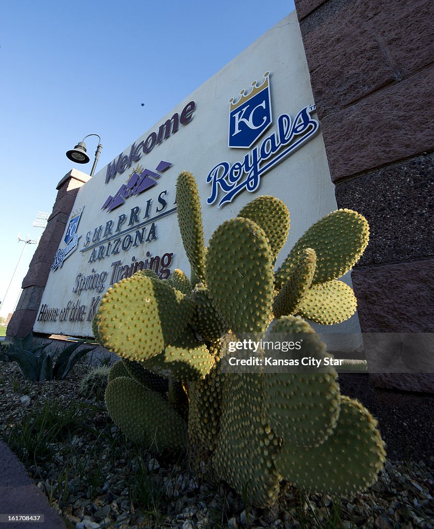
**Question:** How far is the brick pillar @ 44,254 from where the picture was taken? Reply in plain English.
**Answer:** Depth: 4.0 metres.

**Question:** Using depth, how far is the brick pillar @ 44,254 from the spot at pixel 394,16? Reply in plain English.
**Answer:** It's about 4.1 metres.

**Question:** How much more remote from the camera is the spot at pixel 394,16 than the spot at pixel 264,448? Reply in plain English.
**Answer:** 0.5 metres behind.

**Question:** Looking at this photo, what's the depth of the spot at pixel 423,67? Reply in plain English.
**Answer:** 1.4 metres or so.

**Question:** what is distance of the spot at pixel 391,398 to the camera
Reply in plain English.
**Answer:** Looks like 1.3 metres.

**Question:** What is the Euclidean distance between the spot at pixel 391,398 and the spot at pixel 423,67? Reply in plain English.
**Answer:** My estimate is 1.4 metres.

